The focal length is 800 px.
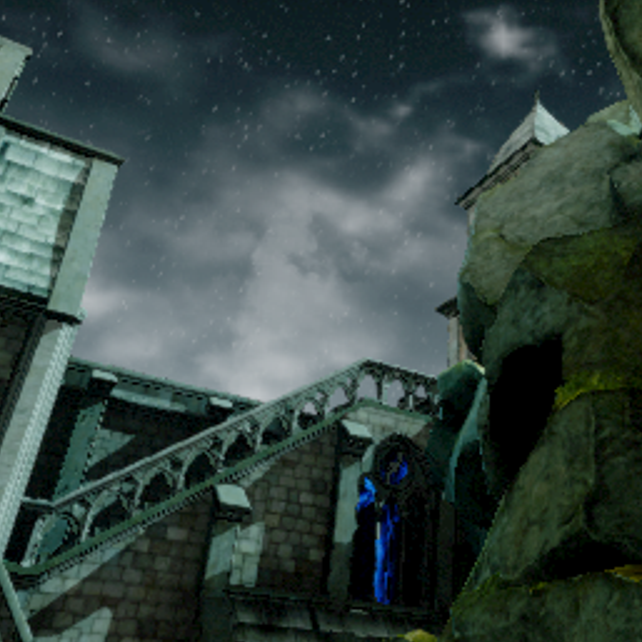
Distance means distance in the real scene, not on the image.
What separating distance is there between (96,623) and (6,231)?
9332 millimetres

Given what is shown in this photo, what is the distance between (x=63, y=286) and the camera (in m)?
20.8

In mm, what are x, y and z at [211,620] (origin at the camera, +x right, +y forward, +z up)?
(-2145, 19714, -6342)

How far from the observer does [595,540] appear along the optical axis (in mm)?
5720

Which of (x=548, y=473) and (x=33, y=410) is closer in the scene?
(x=548, y=473)

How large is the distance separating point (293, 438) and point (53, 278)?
7310 mm

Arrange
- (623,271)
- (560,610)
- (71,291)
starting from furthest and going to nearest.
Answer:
(71,291) → (623,271) → (560,610)

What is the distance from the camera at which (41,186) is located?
23.3 m

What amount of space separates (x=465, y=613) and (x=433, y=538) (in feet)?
57.5

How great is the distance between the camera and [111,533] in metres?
20.2

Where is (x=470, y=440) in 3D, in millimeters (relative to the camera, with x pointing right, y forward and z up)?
(3351, 17724, -2511)

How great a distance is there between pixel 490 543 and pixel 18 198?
62.1ft

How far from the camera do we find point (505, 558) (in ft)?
21.5

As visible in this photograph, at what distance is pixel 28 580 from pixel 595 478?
16.0 meters

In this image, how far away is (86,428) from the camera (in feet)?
76.1

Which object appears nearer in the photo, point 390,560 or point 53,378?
point 53,378

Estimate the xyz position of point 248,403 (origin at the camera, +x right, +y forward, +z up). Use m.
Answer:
(-1.90, 25.20, -2.22)

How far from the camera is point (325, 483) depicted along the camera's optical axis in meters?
23.0

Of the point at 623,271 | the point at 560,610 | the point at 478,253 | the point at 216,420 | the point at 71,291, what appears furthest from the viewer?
the point at 216,420

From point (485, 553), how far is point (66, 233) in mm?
17927

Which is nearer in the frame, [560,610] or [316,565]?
[560,610]

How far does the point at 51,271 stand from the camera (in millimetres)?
21119

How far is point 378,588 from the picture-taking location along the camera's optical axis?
2557 cm
